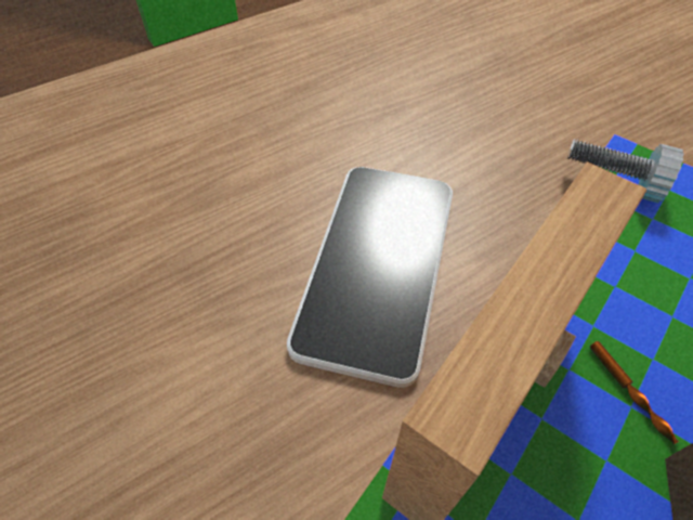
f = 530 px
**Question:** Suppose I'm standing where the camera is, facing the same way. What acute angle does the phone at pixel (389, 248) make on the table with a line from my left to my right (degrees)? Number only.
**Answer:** 76

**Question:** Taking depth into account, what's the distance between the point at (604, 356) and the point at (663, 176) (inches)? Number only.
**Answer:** 5.4

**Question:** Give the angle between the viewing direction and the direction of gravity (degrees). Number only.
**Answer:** 36

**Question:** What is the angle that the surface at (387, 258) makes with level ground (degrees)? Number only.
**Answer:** 0

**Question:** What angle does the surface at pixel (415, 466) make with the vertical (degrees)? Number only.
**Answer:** 0

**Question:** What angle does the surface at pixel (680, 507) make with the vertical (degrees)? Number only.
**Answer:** 0

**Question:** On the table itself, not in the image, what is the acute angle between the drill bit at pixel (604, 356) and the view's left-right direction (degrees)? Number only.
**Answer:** 65

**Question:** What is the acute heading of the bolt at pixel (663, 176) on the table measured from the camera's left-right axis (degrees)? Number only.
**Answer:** 24

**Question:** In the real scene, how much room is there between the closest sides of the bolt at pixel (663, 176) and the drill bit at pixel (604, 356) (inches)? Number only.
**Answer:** 4.8

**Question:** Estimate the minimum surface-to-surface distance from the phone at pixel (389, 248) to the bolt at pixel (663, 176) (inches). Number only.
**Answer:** 3.4

